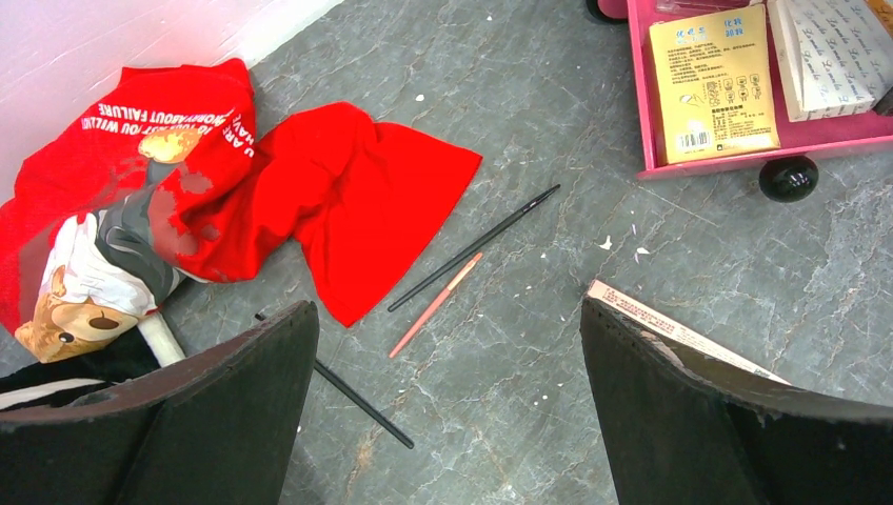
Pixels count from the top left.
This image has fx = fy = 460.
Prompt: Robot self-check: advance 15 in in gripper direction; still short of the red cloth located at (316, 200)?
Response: No.

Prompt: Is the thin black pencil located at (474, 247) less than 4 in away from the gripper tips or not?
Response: No.

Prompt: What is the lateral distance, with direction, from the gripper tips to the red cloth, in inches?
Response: The side offset from the fingertips to the red cloth works out to 4.0 in to the left.

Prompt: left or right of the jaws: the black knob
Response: To bring the tool in line with the black knob, nudge it right.

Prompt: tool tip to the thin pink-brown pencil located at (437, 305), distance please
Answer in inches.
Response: The distance separating the thin pink-brown pencil located at (437, 305) from the fingertips is 7.7 in.

